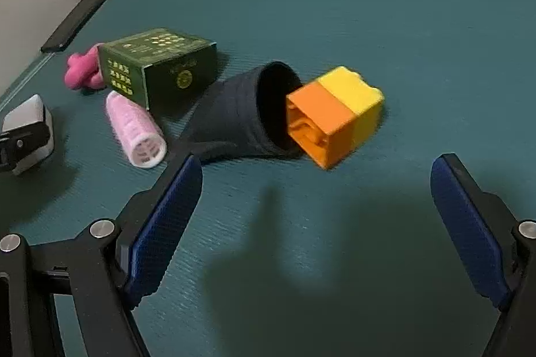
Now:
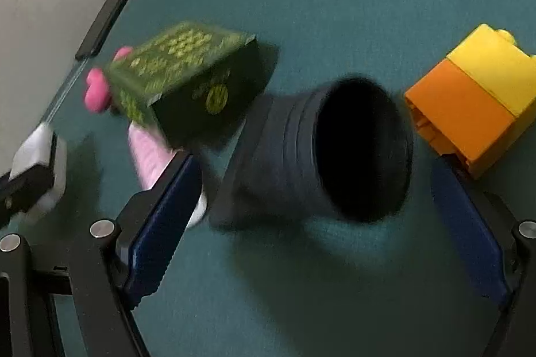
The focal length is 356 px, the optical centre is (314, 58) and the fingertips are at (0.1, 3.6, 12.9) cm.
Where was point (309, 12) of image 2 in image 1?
[252, 34]
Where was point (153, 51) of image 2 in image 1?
[140, 41]
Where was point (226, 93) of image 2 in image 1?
[191, 76]
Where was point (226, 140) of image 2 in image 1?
[184, 112]
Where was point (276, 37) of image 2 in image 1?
[226, 48]
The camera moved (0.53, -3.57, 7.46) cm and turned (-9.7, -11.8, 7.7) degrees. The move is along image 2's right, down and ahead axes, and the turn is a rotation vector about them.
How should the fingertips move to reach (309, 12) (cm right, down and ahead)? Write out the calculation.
In image 1: (252, 34)
Lens distortion: small
Corrected for the turn = (252, 34) rotated by (9.7, 11.8, -7.7) degrees = (319, -23)
Shift in y = -23 - 12 = -35 px
Pixels from centre = -23 - 58 = -81 px
Depth = (focal length × move down - pixels from centre × move ahead) / shift = (356 × (-3.57) - (-81) × 7.46) / (-35) = (-1270.92 - (-604.26)) / (-35) = -666.66 / (-35) = 19.0 cm
Right of the camera = (x - centre x) × depth / focal length = (309 - 314) × 19.0 / 356 = -0.3 cm
Down from the camera = (y - centre y) × depth / focal length = (12 - 58) × 19.0 / 356 = -2.5 cm
Offset = (right, down, depth) - fingertips = (-0.3, -2.5, 19.0) - (0.1, 3.6, 12.9) = (-0.4, -6.1, 6.1) cm
Between the fingers? no
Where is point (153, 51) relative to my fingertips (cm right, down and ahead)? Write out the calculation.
In image 1: (140, 41)
Lens distortion: too large to triangulate
Depth ≈ 17.7 cm
Right of the camera ≈ -8.6 cm
Down from the camera ≈ -0.4 cm
Offset = (right, down, depth) - fingertips = (-8.6, -0.4, 17.7) - (0.1, 3.6, 12.9) = (-8.7, -4.0, 4.8) cm
Between the fingers? no
